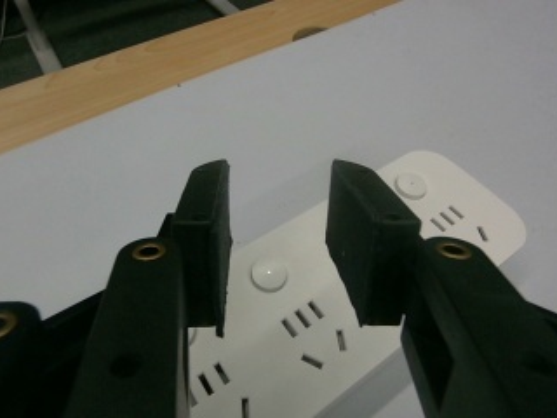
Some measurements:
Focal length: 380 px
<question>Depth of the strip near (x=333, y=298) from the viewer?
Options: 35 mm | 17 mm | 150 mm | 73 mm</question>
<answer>150 mm</answer>
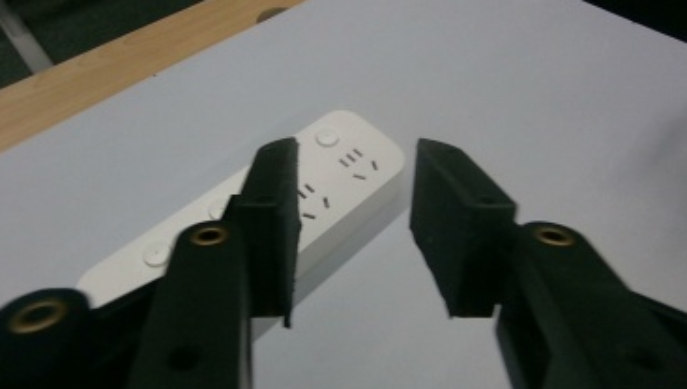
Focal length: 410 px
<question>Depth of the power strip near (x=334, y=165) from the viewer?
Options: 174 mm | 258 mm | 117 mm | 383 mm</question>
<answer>258 mm</answer>
